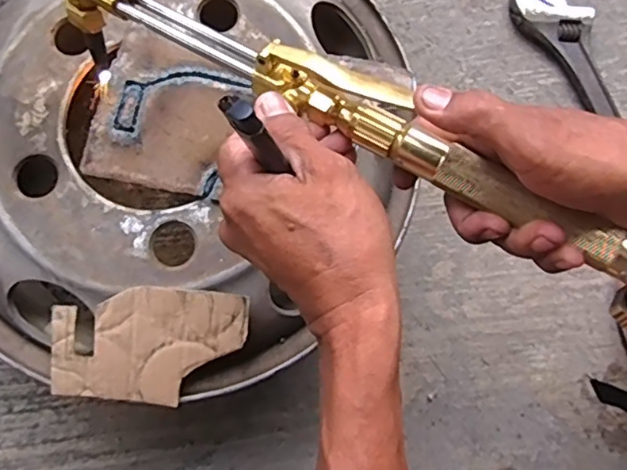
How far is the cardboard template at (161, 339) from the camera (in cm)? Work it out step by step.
Edges: (50, 321), (247, 338)
True size: about 14.9 cm
Size in pixels = sqrt((247 - 50)^2 + (338 - 321)^2) = 198 px
Focal length: about 590 px
Depth = focal length * true size / size in pixels = 590 * 14.9 / 198 = 44.4 cm
